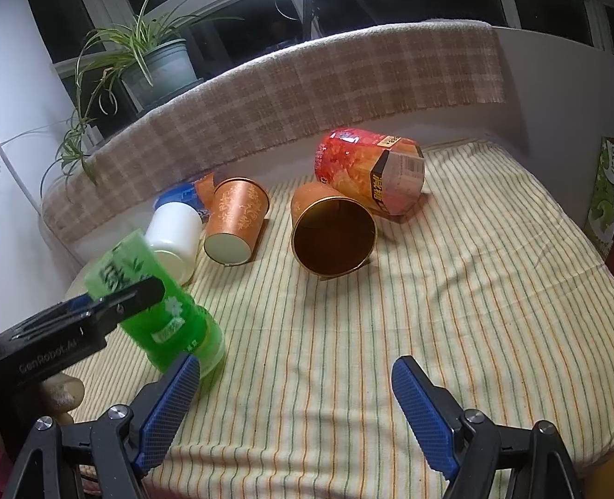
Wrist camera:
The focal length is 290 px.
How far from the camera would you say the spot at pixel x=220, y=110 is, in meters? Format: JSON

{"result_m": 0.366}

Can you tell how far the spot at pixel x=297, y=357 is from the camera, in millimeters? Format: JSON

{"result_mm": 205}

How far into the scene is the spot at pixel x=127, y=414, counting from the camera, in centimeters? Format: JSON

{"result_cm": 6.1}

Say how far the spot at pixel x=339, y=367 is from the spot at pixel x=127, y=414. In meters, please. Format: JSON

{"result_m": 0.152}

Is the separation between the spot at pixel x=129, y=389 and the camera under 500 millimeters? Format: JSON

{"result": true}

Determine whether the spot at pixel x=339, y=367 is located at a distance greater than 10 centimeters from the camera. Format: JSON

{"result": true}

